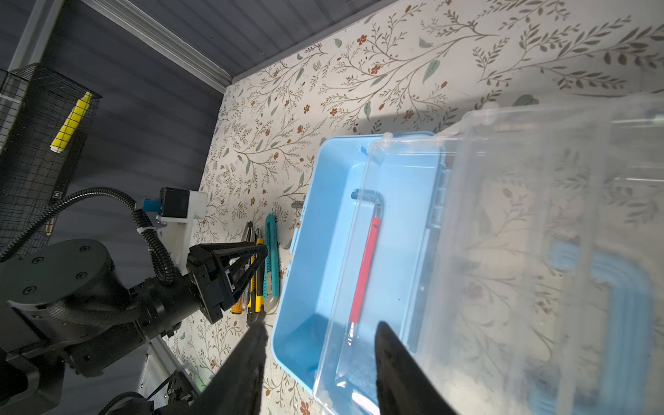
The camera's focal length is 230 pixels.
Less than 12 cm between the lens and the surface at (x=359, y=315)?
No

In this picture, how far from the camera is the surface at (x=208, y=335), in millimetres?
497 mm

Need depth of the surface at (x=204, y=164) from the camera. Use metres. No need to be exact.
0.75 m

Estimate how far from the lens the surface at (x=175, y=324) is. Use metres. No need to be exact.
0.27 m

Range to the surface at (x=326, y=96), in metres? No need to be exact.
0.43 m

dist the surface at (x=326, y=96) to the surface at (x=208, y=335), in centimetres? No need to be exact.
52 cm

